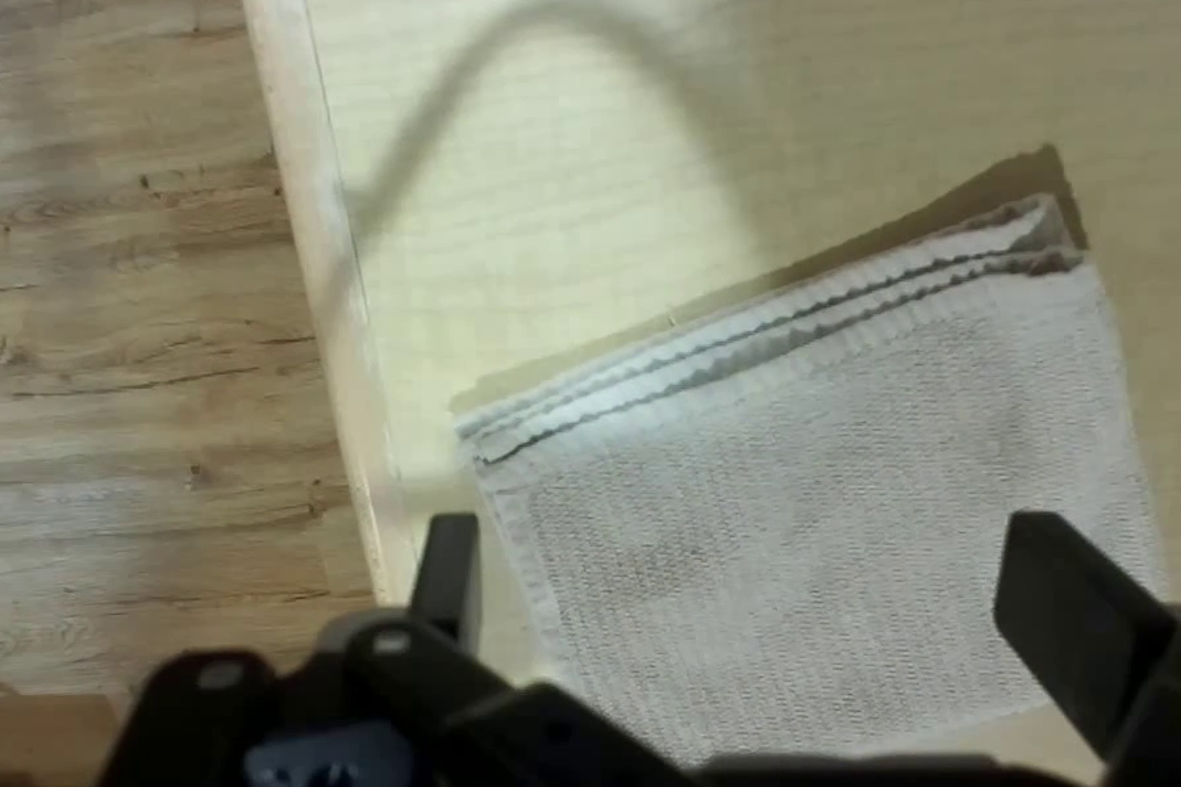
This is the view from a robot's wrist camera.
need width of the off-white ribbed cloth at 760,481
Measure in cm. roughly 21.3 centimeters
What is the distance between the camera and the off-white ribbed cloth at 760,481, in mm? roughly 332 millimeters
